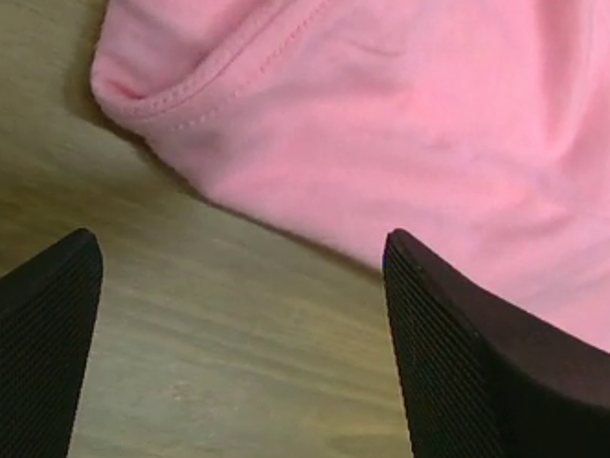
- State whether the t-shirt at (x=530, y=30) appears left or right of the gripper. Reply in plain English.
- The side of the gripper that the t-shirt is on is the right.
- Forward distance along the approach axis, fingertips to the t-shirt, in centimeters? Reply in plain English.
- The gripper's remaining advance to be level with the t-shirt is 9.5cm.
